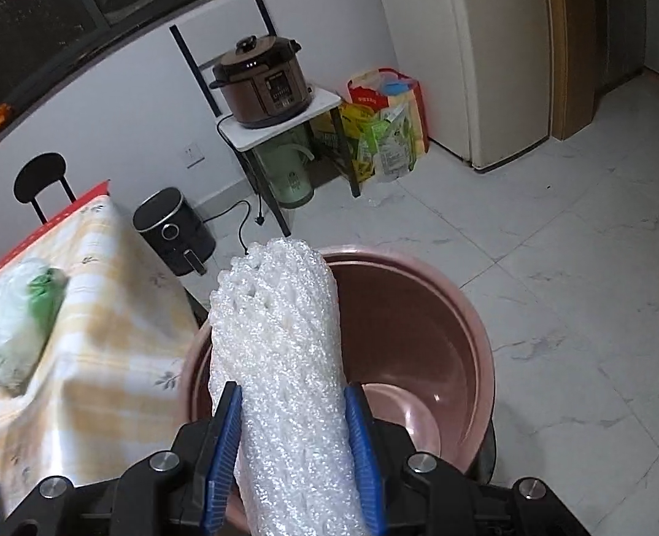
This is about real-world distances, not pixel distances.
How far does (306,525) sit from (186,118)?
1.541 meters

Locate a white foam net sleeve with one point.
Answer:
[286,402]

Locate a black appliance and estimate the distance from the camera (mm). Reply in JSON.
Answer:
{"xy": [173, 239], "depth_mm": 1344}

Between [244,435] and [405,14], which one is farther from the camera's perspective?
[405,14]

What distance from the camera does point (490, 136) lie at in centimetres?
128.8

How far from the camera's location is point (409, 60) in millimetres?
1366

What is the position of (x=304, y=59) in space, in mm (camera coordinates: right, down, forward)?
(-83, -872, 1410)

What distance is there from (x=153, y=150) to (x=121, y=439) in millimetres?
1369

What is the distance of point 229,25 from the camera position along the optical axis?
3.903ft

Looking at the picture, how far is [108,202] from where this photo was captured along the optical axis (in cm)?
53.0

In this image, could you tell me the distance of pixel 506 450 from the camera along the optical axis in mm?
784

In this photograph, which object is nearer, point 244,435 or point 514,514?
point 514,514

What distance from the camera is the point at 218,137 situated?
4.848 feet

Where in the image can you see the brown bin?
(421, 353)

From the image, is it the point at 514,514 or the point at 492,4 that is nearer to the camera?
the point at 514,514

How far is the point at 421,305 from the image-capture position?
335 mm

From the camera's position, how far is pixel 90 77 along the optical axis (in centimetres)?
105.1

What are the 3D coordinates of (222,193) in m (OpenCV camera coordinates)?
(-0.476, -0.340, 1.637)

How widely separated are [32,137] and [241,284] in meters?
1.489

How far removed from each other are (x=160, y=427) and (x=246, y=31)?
4.669 ft
